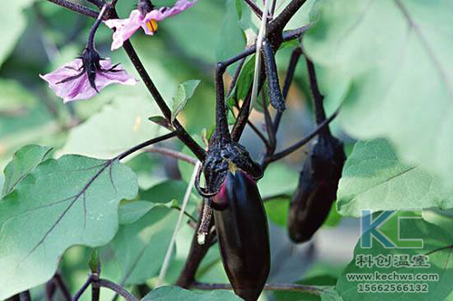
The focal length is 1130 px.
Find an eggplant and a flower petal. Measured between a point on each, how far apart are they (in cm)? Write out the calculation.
Eggplant: at (243, 234), depth ≈ 63.3 cm
Flower petal: at (82, 81), depth ≈ 65.5 cm
Offset across the image ≈ 12.7 cm
Depth offset = 65.5 - 63.3 = 2.2 cm
Distance = sqrt(offset across the image^2 + depth offset^2) = sqrt(12.7^2 + 2.2^2) = 12.9 cm
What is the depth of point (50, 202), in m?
0.651
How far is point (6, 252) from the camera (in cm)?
63.9
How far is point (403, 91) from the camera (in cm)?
54.1
